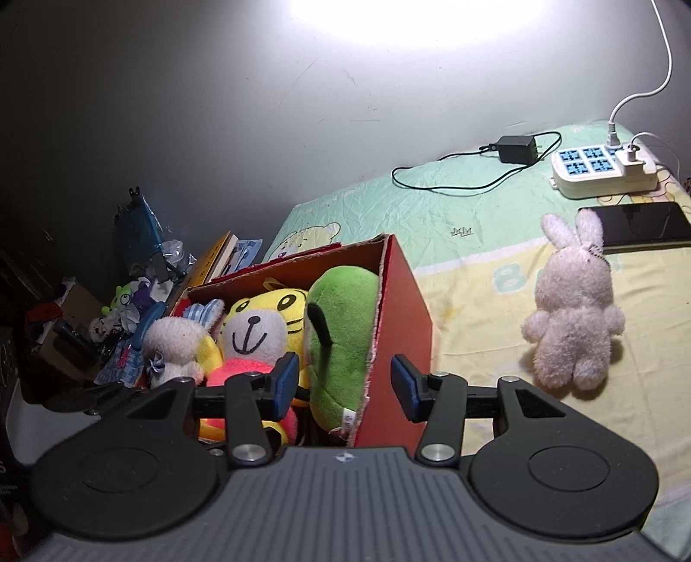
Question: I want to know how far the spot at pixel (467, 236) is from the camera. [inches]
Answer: 16.2 inches.

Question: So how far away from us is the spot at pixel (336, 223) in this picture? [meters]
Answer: Close to 0.603 meters.

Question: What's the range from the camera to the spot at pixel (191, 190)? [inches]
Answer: Its depth is about 30.8 inches.

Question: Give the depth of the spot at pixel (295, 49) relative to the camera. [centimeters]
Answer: Depth: 48.7 centimeters.

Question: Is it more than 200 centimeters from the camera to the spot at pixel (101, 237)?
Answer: no

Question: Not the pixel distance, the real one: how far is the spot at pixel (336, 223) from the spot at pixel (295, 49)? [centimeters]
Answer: Best guess: 35.6 centimeters.

